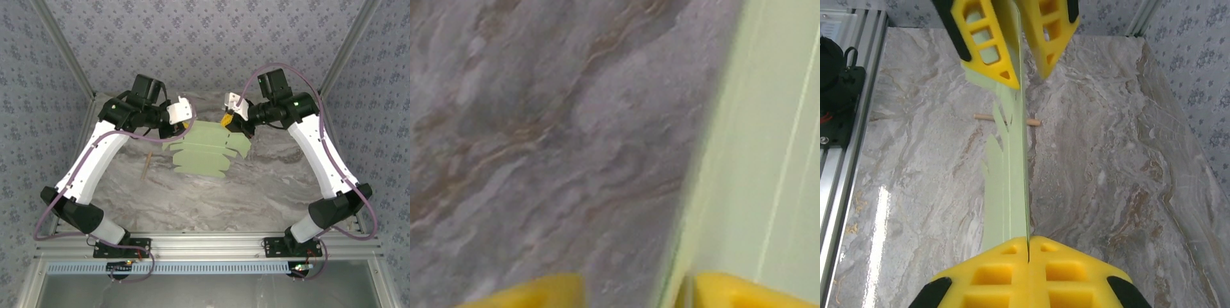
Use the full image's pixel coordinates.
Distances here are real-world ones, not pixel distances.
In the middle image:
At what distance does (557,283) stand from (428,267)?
0.405 metres

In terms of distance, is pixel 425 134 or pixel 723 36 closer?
pixel 723 36

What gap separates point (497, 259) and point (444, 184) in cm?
7.2

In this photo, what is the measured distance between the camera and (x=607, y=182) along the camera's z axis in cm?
43.7

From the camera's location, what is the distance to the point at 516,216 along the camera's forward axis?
45.3 cm

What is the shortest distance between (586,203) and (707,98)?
0.110m

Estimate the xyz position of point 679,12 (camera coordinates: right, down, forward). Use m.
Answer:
(0.046, -0.102, 0.442)

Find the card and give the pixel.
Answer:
(813, 120)

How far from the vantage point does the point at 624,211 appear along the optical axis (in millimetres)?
430

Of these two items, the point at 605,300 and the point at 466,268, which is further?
the point at 466,268

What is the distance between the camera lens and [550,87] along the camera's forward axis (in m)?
0.463

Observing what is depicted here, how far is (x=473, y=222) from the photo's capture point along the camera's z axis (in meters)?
0.463

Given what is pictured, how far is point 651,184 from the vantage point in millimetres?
427

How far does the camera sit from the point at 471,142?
1.559 ft

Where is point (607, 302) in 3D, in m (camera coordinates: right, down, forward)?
(-0.005, 0.095, 0.422)

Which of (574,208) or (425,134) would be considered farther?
(425,134)

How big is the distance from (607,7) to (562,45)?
0.145ft

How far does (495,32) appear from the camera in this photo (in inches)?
19.16
